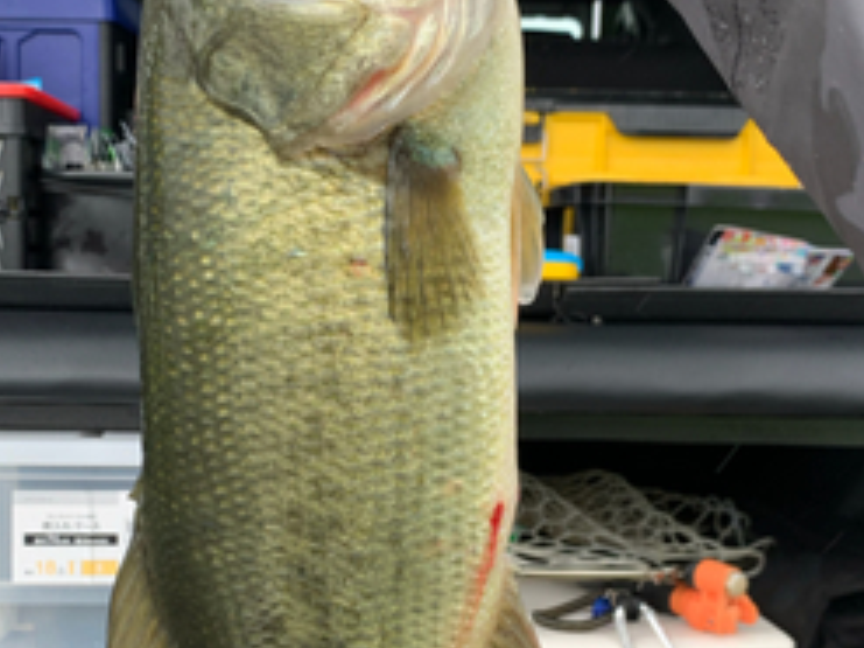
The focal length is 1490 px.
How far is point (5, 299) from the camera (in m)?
0.818
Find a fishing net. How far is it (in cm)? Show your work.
Location: (624, 530)
Opposite edges: (515, 523), (767, 541)
Span in the image = sqrt((767 - 515)^2 + (541 - 523)^2) = 253 px
Actual span: about 17.0 cm
Distance from the camera = focal length * actual span / span in the image = 1490 * 17.0 / 253 = 100.1 cm
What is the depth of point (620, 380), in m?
0.835
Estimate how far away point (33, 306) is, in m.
0.824
